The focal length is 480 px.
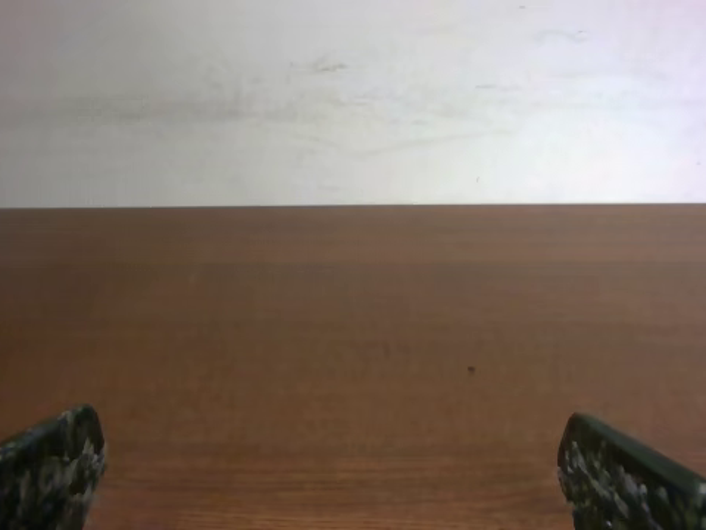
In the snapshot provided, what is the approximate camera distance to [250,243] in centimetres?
53.9

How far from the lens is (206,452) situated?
0.294 meters

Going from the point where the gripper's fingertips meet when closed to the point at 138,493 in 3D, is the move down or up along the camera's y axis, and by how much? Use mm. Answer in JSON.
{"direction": "down", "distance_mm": 98}

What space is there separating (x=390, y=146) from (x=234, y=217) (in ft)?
0.699

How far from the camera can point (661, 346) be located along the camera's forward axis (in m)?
0.375

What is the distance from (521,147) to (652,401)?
1.137 feet

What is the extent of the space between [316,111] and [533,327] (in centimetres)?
34.7

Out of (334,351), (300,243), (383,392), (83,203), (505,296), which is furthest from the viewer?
(83,203)

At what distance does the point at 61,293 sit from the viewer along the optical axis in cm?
45.3

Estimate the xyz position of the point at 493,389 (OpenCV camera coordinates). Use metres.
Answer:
(0.099, 0.088, 0.338)

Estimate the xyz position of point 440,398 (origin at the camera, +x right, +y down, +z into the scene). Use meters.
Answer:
(0.060, 0.092, 0.332)

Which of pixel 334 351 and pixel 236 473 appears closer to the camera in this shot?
pixel 236 473

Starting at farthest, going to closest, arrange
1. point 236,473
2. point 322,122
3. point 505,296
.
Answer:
1. point 322,122
2. point 505,296
3. point 236,473

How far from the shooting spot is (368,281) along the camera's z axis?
1.520ft

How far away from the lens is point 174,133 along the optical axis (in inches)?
22.97

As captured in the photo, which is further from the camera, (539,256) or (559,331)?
(539,256)

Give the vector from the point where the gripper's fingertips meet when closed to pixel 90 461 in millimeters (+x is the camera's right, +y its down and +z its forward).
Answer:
(-46, 3, -7)

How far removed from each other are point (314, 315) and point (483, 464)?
18.9 centimetres

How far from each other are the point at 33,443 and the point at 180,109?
1.850 ft

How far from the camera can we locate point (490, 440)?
0.986 feet

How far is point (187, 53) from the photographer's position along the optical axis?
53.8 cm

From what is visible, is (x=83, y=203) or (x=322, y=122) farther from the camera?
(x=83, y=203)

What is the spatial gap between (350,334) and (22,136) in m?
0.511

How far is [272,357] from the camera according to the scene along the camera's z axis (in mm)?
371

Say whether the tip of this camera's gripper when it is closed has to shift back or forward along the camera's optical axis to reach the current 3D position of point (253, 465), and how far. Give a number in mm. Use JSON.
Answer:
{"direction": "forward", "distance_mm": 190}

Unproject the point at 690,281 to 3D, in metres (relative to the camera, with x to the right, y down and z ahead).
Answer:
(0.318, 0.016, 0.454)

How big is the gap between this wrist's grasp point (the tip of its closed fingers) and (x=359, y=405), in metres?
0.240
